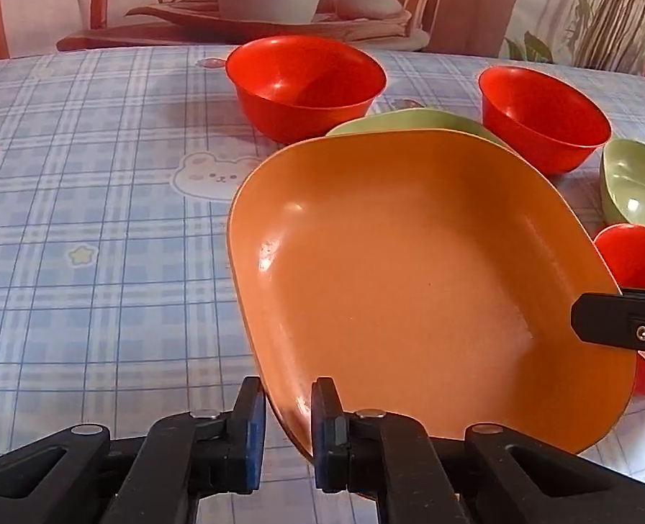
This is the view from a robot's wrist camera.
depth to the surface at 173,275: 30cm.
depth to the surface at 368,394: 18cm.
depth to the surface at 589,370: 18cm.
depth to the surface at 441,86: 49cm.
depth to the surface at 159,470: 8cm.
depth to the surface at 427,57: 54cm.
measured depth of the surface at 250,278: 18cm.
